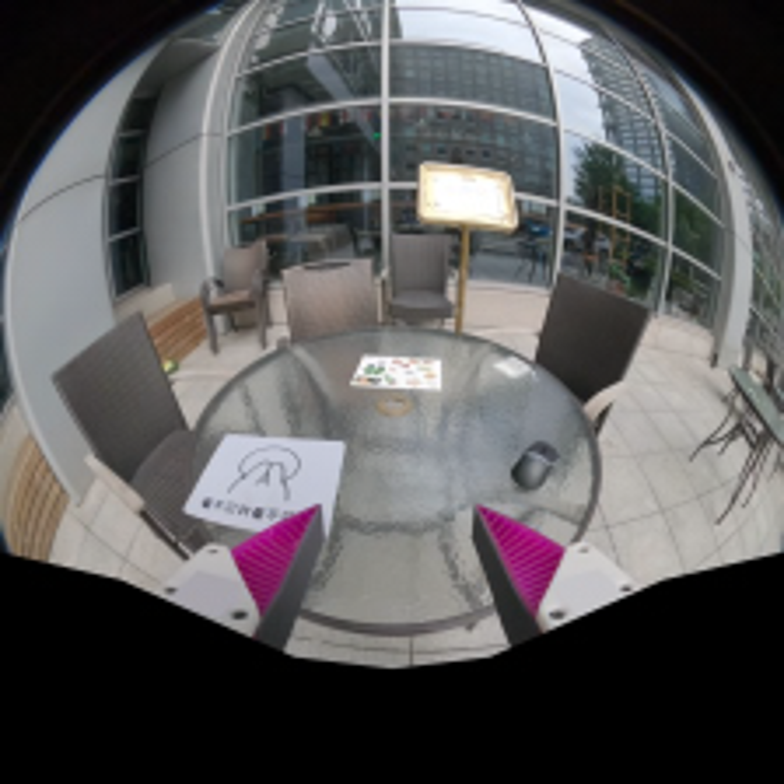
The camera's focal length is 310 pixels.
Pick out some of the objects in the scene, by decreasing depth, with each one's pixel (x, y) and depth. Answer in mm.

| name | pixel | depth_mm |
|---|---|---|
| brown wicker chair | [246, 271] | 2748 |
| brown wicker chair | [418, 278] | 2666 |
| wooden bench | [176, 330] | 2536 |
| brown wicker chair | [330, 295] | 1561 |
| brown wicker chair | [589, 337] | 1145 |
| gold sign stand | [460, 197] | 1101 |
| small white paper | [516, 365] | 816 |
| sticker sheet | [376, 372] | 784 |
| white paper with drawing | [250, 481] | 480 |

